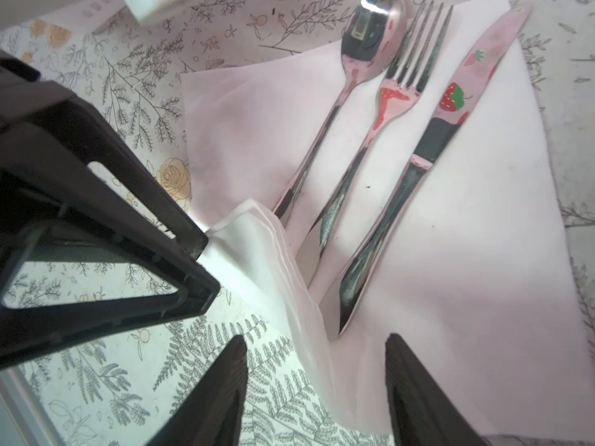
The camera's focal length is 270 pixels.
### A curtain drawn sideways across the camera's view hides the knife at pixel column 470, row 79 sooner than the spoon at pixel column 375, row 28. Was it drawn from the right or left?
right

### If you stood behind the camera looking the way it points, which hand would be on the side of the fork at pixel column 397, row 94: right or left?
right

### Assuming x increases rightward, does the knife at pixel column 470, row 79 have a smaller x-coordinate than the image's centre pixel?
no

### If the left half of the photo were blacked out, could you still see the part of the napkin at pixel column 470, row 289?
yes

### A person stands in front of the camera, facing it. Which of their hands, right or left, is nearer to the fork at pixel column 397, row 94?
left

